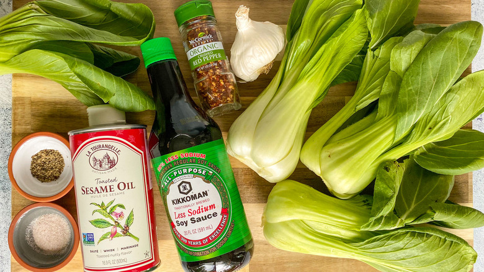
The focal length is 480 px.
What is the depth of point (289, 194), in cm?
48.1
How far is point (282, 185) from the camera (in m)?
0.49
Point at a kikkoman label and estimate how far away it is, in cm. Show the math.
Position in the image: (202, 201)
Edge pixels: (186, 149), (217, 254)
Span in the image = sqrt((217 - 186)^2 + (254 - 149)^2) = 109 px
Real span: about 10.6 cm
Distance = focal length * real span / span in the image = 480 * 10.6 / 109 = 46.7 cm
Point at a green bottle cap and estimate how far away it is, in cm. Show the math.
Position in the image: (157, 50)
Edge pixels: (141, 53), (172, 48)
Span in the image = sqrt((172 - 141)^2 + (53 - 48)^2) = 31 px
Real span: about 3.0 cm
Distance = focal length * real span / span in the image = 480 * 3.0 / 31 = 46.5 cm
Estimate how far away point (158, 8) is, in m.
0.53
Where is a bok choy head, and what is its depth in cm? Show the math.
Position in the image: (411, 109)
Edge pixels: (327, 185), (481, 36)
Span in the image = sqrt((481 - 327)^2 + (185 - 36)^2) = 214 px
Real span: about 19.7 cm
Distance = focal length * real span / span in the image = 480 * 19.7 / 214 = 44.2 cm
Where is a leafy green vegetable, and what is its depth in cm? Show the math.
Position in the image: (356, 102)
Edge pixels: (305, 164), (399, 38)
Span in the image = sqrt((399 - 305)^2 + (164 - 38)^2) = 157 px
Real span: about 15.8 cm
Distance = focal length * real span / span in the image = 480 * 15.8 / 157 = 48.3 cm
